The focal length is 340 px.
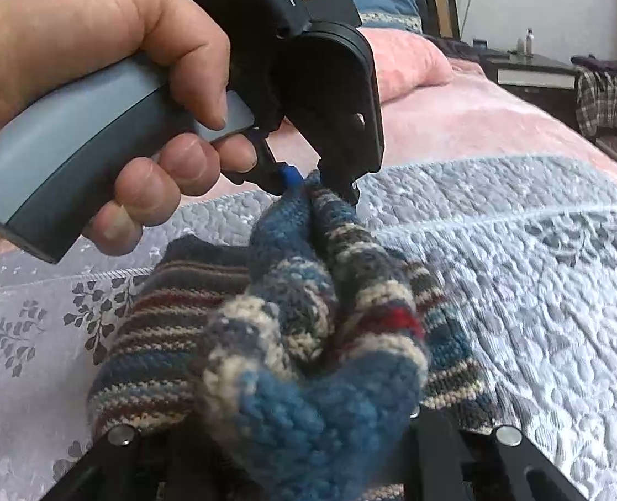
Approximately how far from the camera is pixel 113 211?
0.272 feet

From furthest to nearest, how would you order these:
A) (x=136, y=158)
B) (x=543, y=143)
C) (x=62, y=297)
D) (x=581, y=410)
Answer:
(x=543, y=143), (x=62, y=297), (x=581, y=410), (x=136, y=158)

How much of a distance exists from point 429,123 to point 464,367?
0.56 metres

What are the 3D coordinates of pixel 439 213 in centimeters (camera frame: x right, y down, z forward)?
(15.2, -4.4, 37.3)

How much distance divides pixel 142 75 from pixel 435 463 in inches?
5.09

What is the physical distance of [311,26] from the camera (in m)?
0.12

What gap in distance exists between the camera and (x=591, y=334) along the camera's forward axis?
210 mm

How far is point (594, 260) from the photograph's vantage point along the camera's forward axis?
0.881ft

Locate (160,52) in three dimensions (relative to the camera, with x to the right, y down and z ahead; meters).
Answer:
(-0.045, -0.061, 0.083)

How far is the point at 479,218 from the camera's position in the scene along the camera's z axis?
14.03 inches

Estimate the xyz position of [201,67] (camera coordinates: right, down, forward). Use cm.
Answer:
(-3.3, -5.6, 8.9)

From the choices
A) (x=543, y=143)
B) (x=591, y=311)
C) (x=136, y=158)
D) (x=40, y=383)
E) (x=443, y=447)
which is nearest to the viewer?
(x=443, y=447)

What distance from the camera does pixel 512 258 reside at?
0.30 meters

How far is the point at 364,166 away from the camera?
0.18 metres

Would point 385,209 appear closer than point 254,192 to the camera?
Yes

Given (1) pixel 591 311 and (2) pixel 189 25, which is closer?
(2) pixel 189 25

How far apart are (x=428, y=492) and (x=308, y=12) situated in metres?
0.17

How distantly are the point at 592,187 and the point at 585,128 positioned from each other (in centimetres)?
147.2

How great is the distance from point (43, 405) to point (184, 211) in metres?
0.35

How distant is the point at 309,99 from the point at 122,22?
93 mm

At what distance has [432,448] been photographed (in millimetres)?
64

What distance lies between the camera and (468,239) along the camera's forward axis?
33.3 centimetres

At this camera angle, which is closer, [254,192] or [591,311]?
[591,311]
